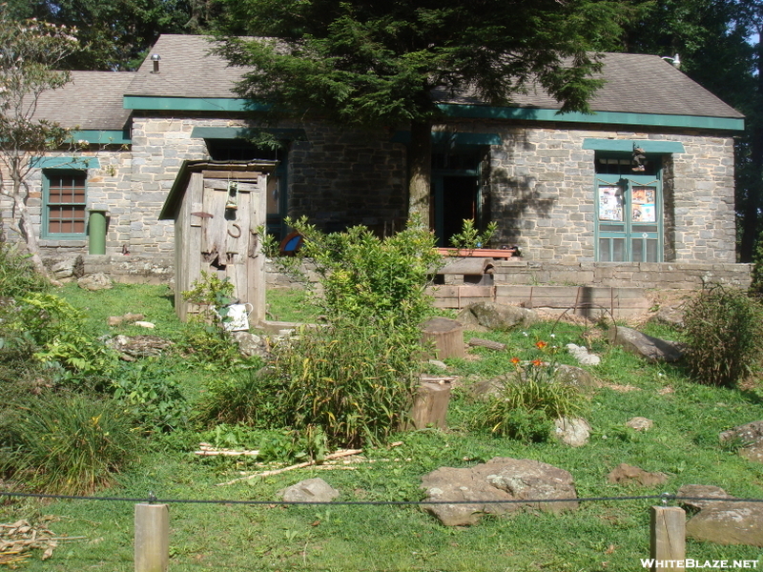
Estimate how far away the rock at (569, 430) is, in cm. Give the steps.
Edges: (552, 430), (591, 430)
Actual span ≈ 32.6 cm
Span in pixels = 591 - 552 = 39 px
Focal length ≈ 790 px
Depth = focal length · actual span / span in pixels = 790 · 32.6 / 39 = 660.4 cm
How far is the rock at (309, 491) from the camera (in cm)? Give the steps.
Edges: (279, 492), (338, 492)
Actual span ≈ 39.7 cm
Span in pixels = 338 - 279 = 59 px
Depth = focal length · actual span / span in pixels = 790 · 39.7 / 59 = 531.6 cm
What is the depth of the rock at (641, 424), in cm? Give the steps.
Edges: (625, 423), (653, 424)
Actual span ≈ 25.2 cm
Span in pixels = √((653 - 625)² + (424 - 423)²) = 28 px
Depth = focal length · actual span / span in pixels = 790 · 25.2 / 28 = 711.0 cm
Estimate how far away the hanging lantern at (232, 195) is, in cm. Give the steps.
Edges: (234, 181), (230, 210)
Actual span ≈ 37.5 cm
Span in pixels = √((234 - 230)² + (210 - 181)²) = 29 px
Depth = focal length · actual span / span in pixels = 790 · 37.5 / 29 = 1021.6 cm
